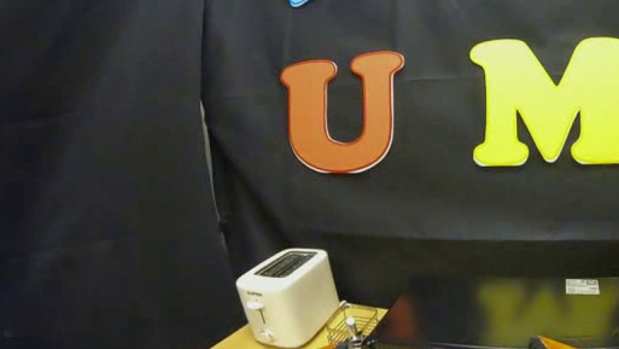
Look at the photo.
> the depth at pixel x=471, y=173 in mm?
754 mm
> Now find how far pixel x=597, y=9 is from pixel x=548, y=75. Answer in mm.
215 mm
> Depth reading at pixel x=548, y=75 in mm?
650 mm
> Next, the distance between pixel x=471, y=173 and pixel x=298, y=4. Answer in mm.
666 mm
